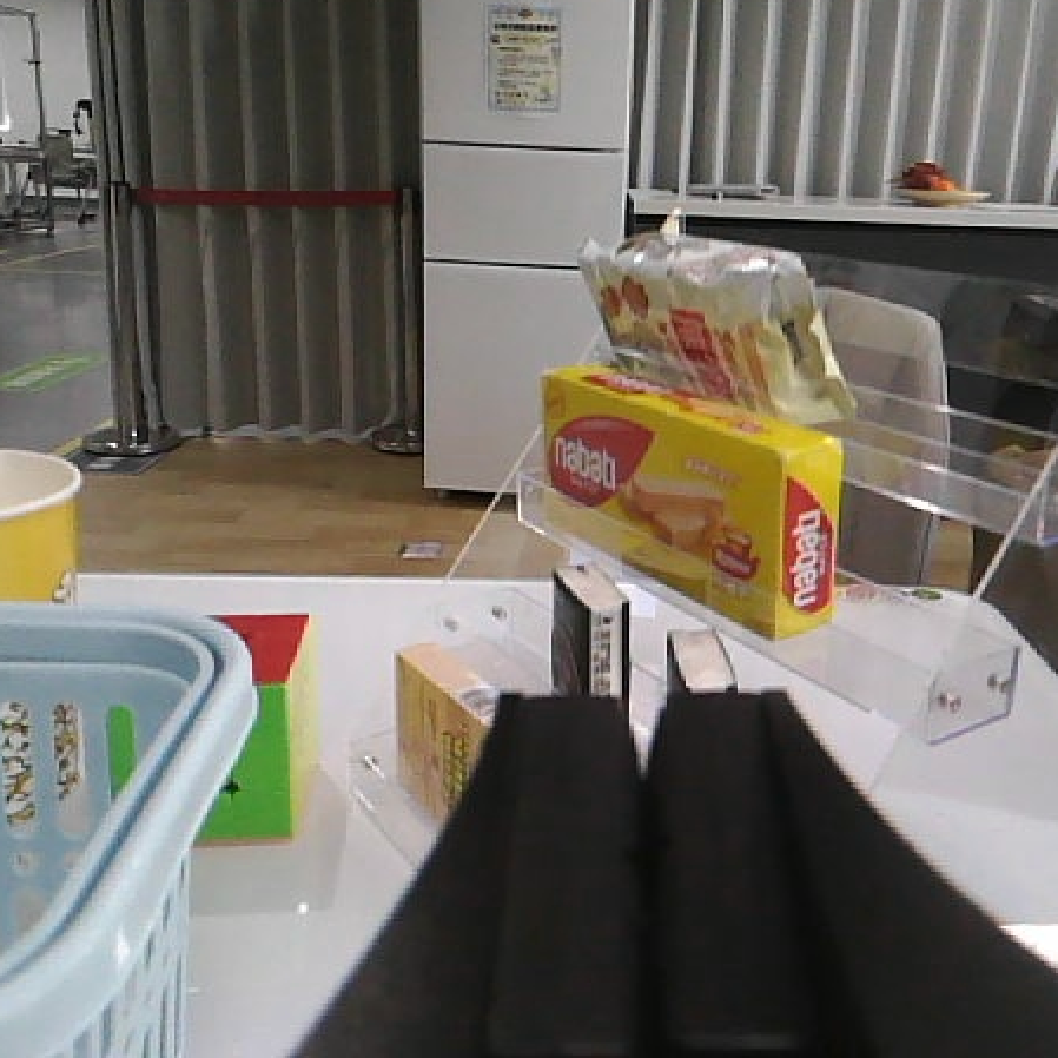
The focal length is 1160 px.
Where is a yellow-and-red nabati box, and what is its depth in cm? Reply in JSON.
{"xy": [710, 493], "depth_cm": 54.4}
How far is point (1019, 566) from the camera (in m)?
0.46
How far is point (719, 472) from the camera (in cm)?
53.7
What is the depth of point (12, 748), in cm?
43.2
